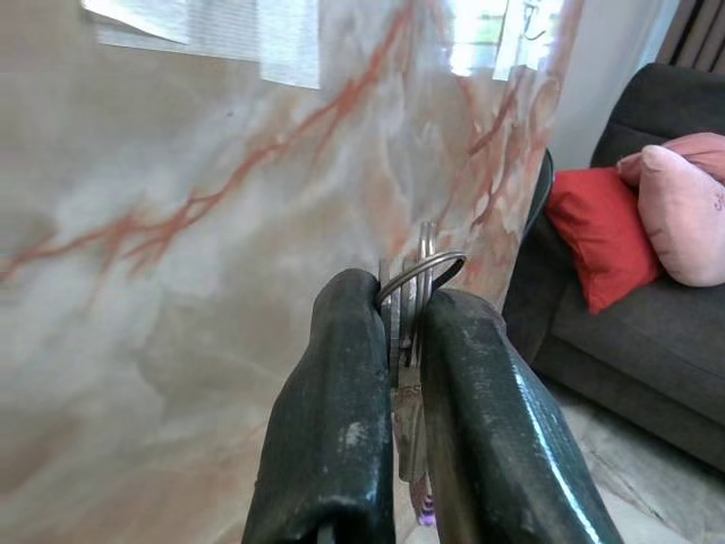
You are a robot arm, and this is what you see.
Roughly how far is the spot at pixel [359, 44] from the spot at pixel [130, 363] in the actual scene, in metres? 0.164 metres.
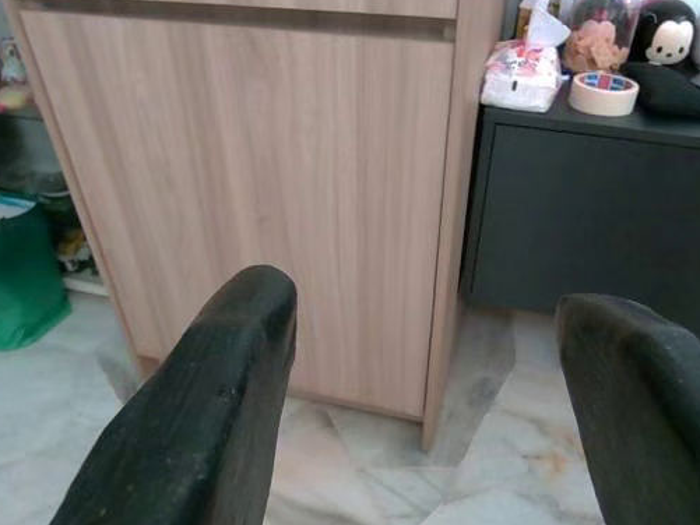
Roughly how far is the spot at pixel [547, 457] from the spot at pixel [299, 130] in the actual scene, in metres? 0.705 metres.
